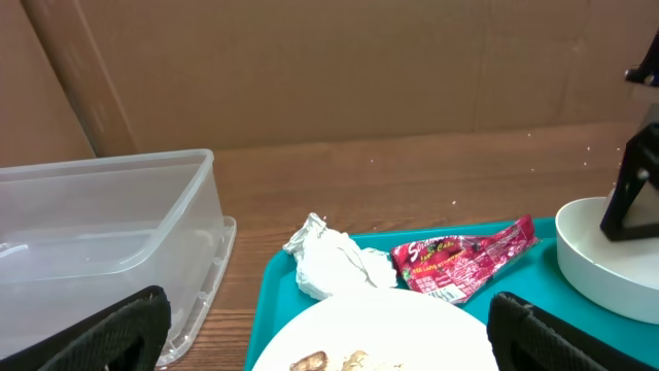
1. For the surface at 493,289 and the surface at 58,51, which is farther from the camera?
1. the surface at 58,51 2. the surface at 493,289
1.
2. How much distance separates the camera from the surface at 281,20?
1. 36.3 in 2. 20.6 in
2.
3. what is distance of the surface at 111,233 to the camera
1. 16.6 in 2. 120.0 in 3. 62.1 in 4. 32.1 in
1.
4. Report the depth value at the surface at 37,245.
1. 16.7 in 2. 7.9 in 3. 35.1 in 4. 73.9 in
1.
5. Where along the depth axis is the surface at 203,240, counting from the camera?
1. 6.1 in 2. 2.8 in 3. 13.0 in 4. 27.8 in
3.
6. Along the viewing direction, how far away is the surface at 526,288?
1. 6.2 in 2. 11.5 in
2.
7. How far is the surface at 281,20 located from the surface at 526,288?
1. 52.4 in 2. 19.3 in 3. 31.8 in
2.
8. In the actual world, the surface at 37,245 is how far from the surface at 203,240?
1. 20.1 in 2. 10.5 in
2.
